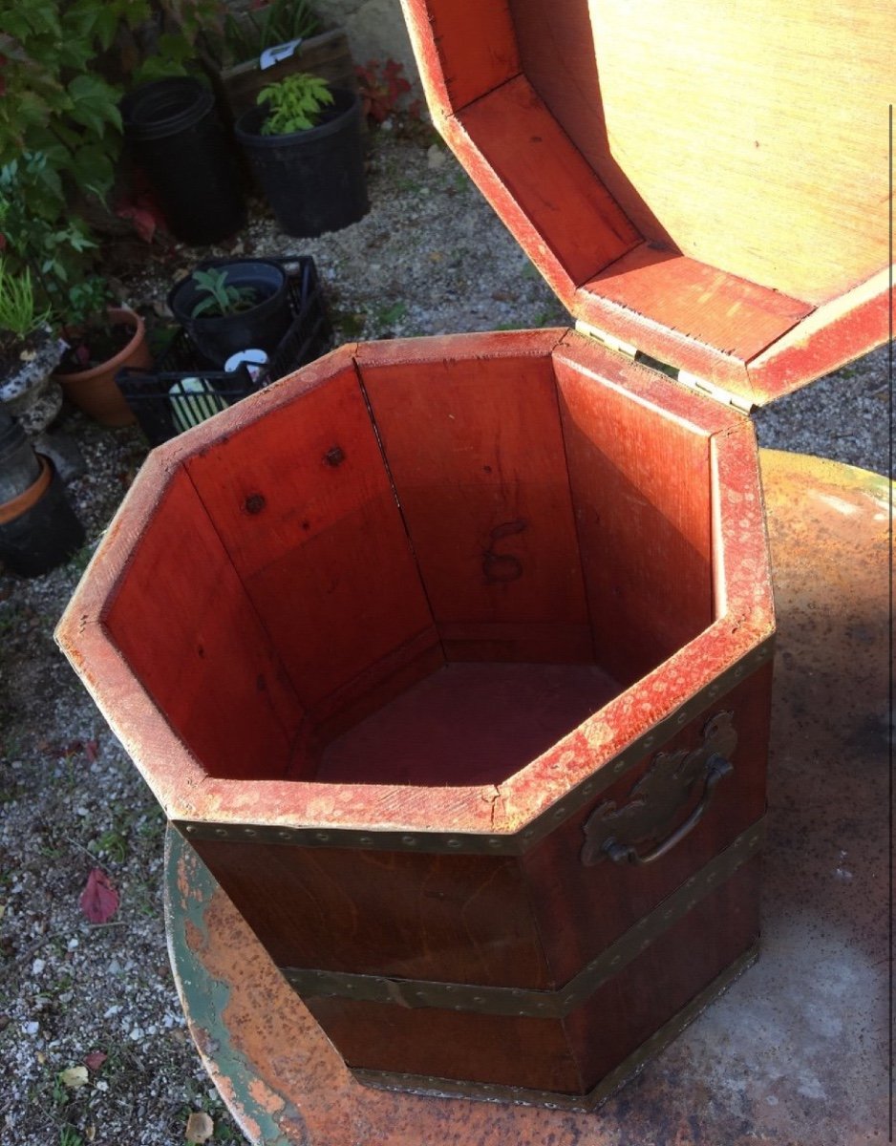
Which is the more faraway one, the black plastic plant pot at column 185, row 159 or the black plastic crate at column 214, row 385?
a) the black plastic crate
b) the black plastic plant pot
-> b) the black plastic plant pot
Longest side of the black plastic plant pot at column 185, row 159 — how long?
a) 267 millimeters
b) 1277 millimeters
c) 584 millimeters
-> a) 267 millimeters
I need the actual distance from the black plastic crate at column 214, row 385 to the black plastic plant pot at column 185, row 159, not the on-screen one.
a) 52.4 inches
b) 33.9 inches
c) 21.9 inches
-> c) 21.9 inches
